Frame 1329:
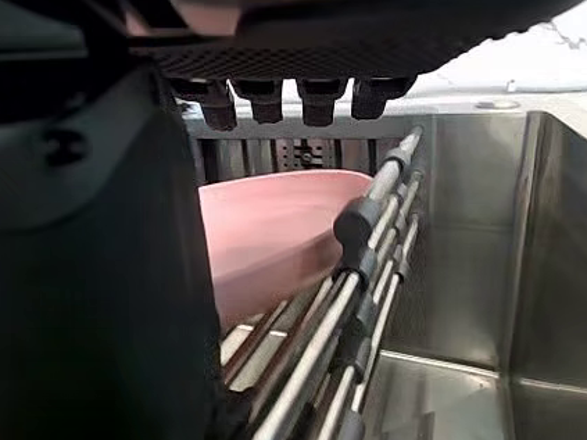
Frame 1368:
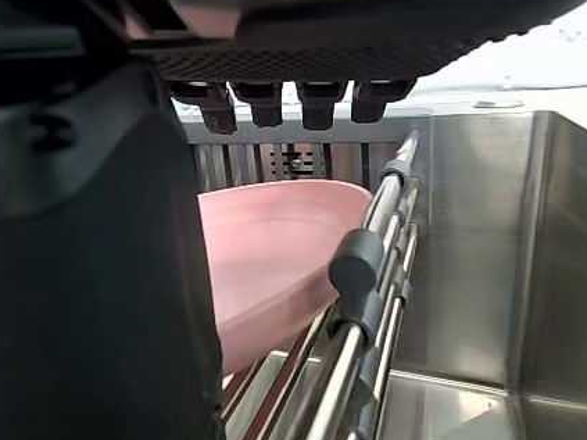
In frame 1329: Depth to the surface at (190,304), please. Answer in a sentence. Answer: The depth is 2.5 inches.
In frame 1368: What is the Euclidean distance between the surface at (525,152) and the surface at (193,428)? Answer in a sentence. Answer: It's about 9.7 inches.
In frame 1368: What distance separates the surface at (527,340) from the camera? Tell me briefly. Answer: Close to 11.2 inches.
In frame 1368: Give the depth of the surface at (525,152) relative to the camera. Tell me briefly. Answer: Looks like 9.6 inches.
